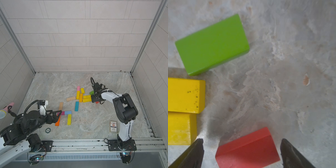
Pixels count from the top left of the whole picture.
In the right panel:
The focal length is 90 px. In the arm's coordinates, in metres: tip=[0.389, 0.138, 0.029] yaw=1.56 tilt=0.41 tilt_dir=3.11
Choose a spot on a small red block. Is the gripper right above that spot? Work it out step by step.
Small red block: pixel (247, 149)
Going straight down, the gripper lands at: (241, 141)
Gap right in the image ≈ 0.007 m
Gap up in the image ≈ -0.006 m
Image right, in the arm's axes = (cos(yaw), sin(yaw)) = (cos(1.56), sin(1.56)) = (0.011, 1.000)
Image up, in the arm's axes = (-sin(yaw), cos(yaw)) = (-1.000, 0.011)
Move = gap right * image right + gap up * image up = 0.007 * (0.011, 1.000) + (-0.006) * (-1.000, 0.011) = (0.006, 0.007) m
New position = tip + move = (0.389, 0.138) + (0.006, 0.007) = (0.395, 0.145) m
Length of the move = sqrt(0.006^2 + 0.007^2) = 0.009 m
Lined up (within 0.02 m)? 0.009 < 0.02, so yes
